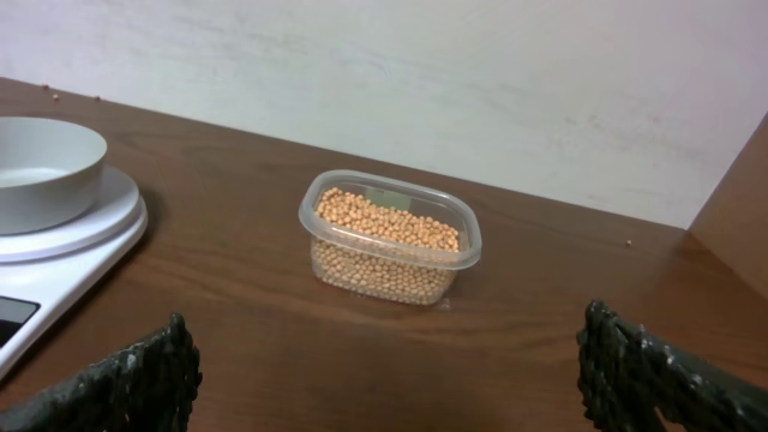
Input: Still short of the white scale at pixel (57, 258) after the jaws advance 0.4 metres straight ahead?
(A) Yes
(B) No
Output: B
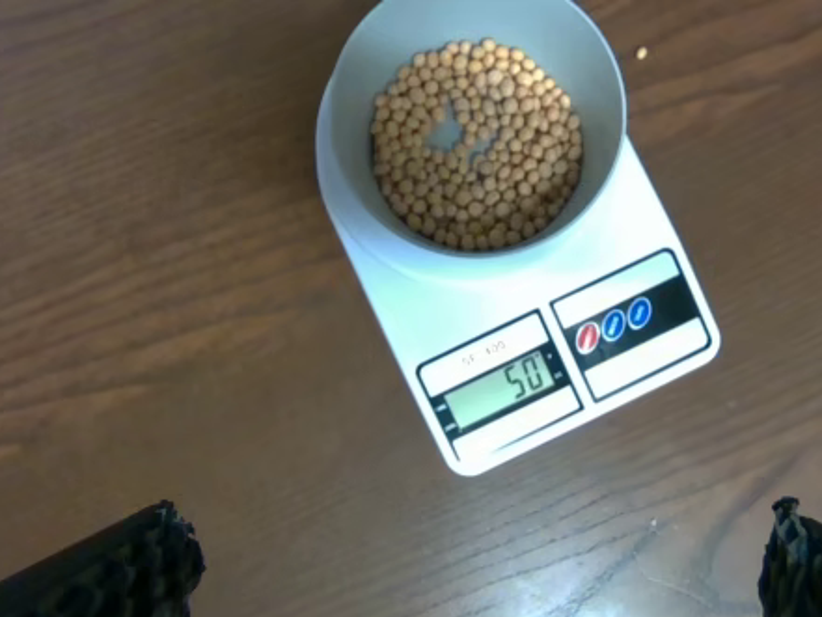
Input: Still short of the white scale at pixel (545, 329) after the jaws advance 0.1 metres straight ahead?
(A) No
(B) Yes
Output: B
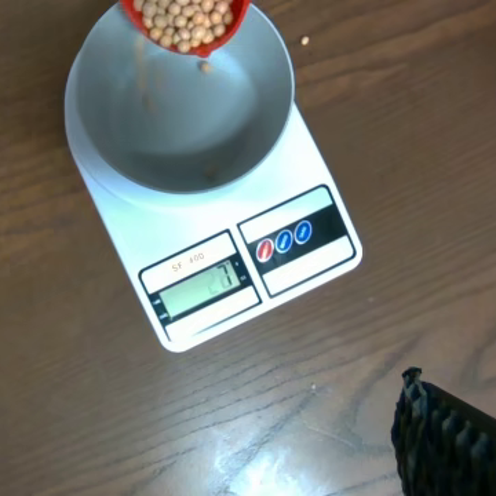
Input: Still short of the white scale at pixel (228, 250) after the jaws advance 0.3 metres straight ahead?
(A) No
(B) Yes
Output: A
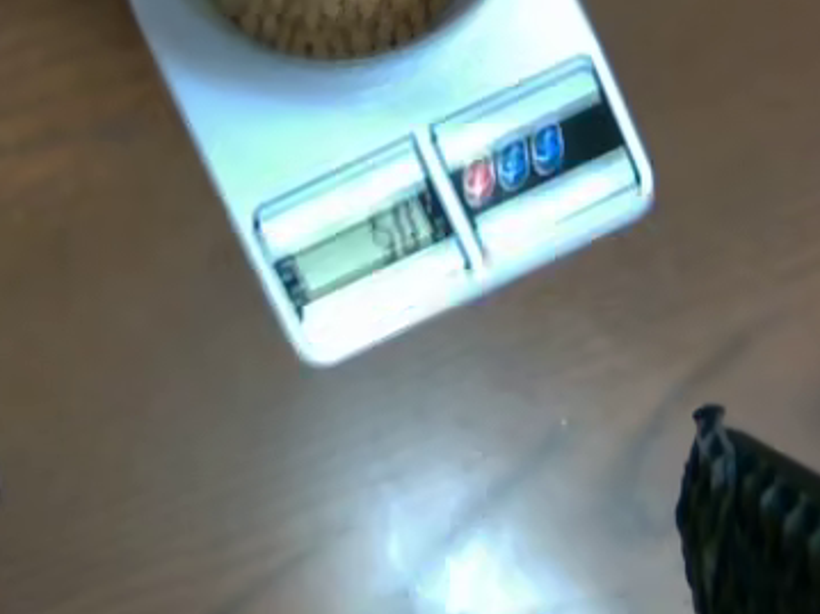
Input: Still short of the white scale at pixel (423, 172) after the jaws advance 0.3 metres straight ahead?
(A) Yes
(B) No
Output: B
